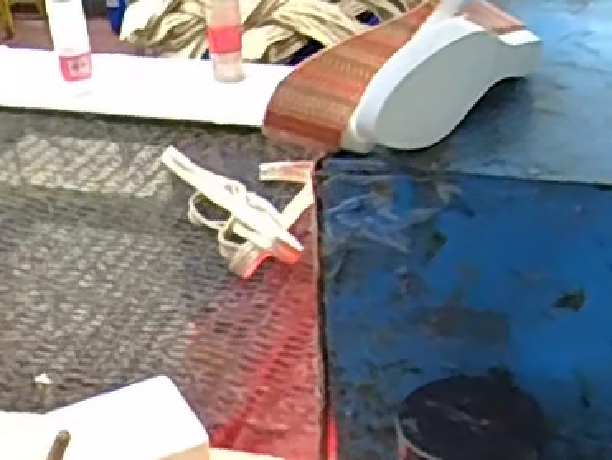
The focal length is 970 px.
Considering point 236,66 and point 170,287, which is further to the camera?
point 236,66

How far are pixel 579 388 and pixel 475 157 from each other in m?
0.169

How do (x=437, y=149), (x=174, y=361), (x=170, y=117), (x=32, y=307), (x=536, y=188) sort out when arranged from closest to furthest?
(x=536, y=188), (x=437, y=149), (x=174, y=361), (x=32, y=307), (x=170, y=117)

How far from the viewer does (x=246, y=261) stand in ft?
3.874

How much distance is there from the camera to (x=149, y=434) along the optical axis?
78.5 centimetres

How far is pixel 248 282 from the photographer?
46.99 inches

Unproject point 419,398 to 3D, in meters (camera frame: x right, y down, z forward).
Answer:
(0.073, 0.107, 0.624)

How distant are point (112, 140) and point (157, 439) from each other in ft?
2.984

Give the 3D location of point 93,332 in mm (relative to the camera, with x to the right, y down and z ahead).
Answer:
(-245, 117, 1134)

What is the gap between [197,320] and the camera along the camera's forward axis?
113.9 cm

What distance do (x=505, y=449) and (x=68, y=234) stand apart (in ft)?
2.949

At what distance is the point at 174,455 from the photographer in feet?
2.495

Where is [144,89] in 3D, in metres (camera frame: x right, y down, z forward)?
(-0.282, -0.245, 1.691)

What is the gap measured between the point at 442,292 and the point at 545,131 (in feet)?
0.425

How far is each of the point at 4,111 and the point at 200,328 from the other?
0.788 m

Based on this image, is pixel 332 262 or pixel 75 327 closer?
pixel 332 262

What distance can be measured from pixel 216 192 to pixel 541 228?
805mm

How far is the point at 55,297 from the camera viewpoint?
1208 mm

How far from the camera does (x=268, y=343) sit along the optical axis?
3.550 feet

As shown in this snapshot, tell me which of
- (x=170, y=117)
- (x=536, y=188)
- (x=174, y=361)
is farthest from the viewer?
(x=170, y=117)

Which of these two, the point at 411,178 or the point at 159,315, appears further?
the point at 159,315

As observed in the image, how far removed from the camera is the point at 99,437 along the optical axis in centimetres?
78.9

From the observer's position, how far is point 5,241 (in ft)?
4.447
